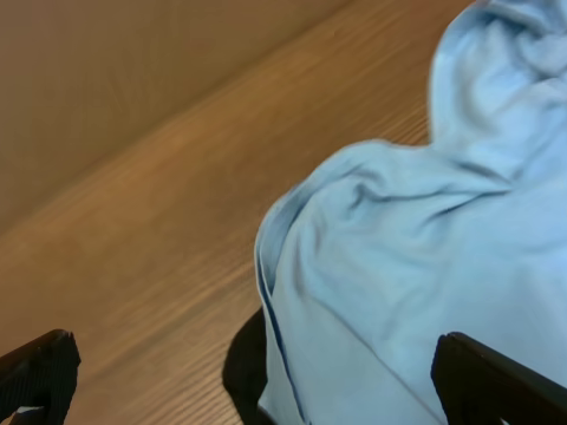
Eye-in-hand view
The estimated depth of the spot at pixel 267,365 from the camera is 8.3 inches.
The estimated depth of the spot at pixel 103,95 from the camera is 11.7 inches.
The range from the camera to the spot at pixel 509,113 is 9.7 inches.
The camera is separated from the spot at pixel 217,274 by 10.2 inches.
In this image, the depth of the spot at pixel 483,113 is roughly 10.0 inches.
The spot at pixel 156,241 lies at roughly 11.0 inches from the camera.
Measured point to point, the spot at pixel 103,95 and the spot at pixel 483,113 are 10.9 inches apart.
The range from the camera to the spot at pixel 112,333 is 9.9 inches.
